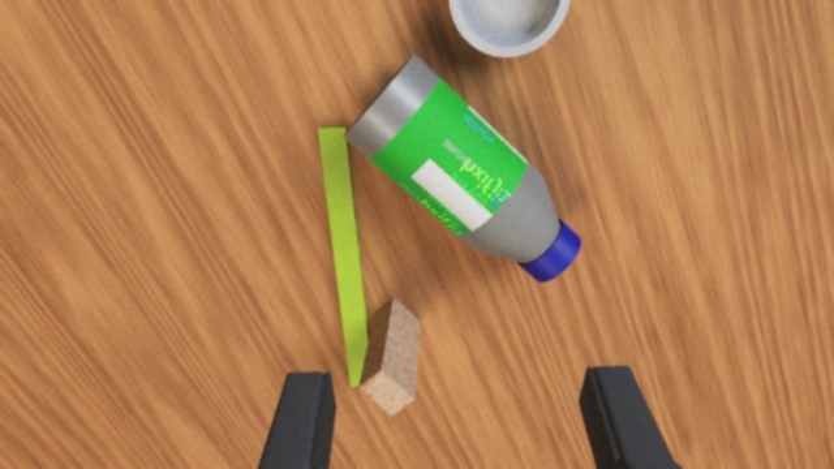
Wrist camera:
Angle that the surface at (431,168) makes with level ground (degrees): 7
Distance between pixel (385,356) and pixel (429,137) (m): 0.10
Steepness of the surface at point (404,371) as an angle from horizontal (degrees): 90
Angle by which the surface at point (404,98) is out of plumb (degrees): 63
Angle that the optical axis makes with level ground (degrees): 66
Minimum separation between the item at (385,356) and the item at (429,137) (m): 0.06
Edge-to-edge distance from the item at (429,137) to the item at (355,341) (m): 0.01
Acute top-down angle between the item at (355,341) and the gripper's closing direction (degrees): 88
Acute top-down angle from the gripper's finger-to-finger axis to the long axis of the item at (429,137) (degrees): 44
